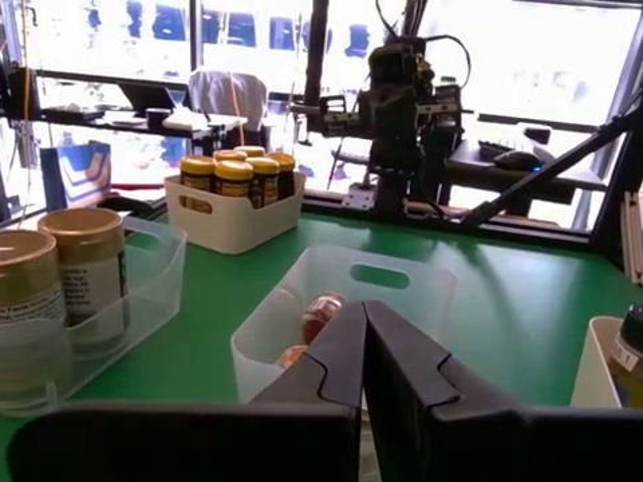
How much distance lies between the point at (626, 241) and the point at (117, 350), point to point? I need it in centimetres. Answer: 70.8 cm
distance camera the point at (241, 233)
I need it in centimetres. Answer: 57.5 cm
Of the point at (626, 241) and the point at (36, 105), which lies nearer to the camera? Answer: the point at (626, 241)
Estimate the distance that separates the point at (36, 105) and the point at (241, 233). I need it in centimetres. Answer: 213.4 cm
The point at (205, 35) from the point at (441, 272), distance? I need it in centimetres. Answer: 311.2 cm
